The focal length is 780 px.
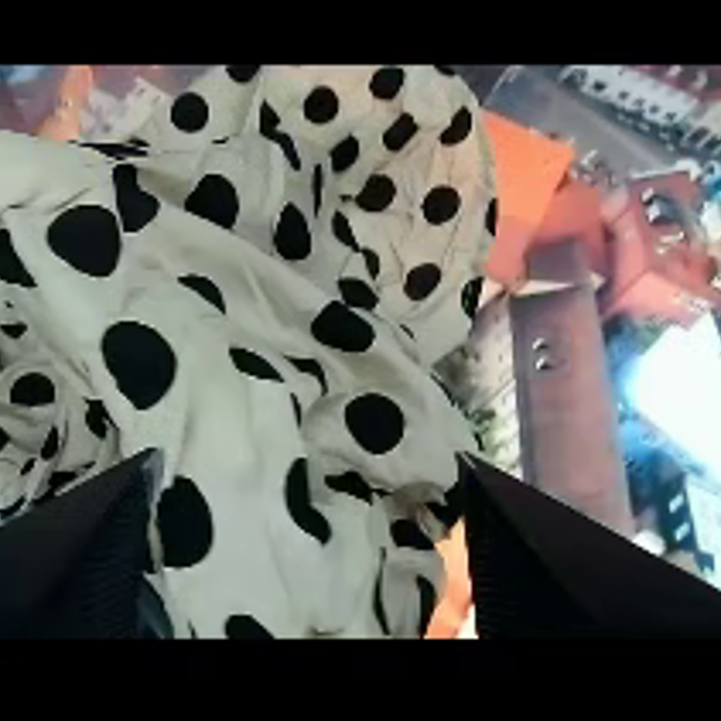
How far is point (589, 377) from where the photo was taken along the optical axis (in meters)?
0.477

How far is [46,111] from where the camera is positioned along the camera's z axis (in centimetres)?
59.6

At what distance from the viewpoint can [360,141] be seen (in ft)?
1.808

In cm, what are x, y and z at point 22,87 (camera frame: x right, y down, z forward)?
(-26.4, -21.4, 60.6)

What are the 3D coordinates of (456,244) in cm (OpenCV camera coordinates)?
(6.2, -7.6, 52.5)

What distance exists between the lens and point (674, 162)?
510mm

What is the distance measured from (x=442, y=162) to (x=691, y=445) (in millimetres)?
240

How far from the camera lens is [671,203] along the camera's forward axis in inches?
19.77

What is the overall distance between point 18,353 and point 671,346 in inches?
16.41

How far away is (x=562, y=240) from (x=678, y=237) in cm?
6.6

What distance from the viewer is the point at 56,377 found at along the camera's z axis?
19.44 inches

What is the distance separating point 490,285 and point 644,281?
0.296 feet

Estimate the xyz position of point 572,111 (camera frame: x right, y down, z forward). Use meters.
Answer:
(0.137, -0.163, 0.532)

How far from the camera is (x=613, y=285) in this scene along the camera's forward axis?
0.492 meters

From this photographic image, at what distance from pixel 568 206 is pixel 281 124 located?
204 millimetres

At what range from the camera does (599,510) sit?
1.475 ft

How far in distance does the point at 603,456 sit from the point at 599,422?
0.80 inches

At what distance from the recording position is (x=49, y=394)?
1.633 ft
